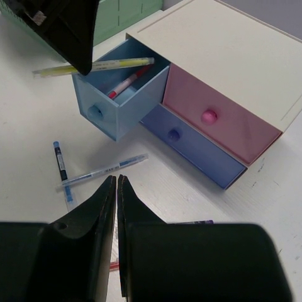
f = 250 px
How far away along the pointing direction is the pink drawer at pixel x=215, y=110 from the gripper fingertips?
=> 15 cm
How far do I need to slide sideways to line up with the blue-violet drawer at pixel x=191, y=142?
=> 10 cm to the right
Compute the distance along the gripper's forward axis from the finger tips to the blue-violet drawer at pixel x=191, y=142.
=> 17 cm
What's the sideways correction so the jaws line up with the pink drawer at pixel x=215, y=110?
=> 11 cm to the right
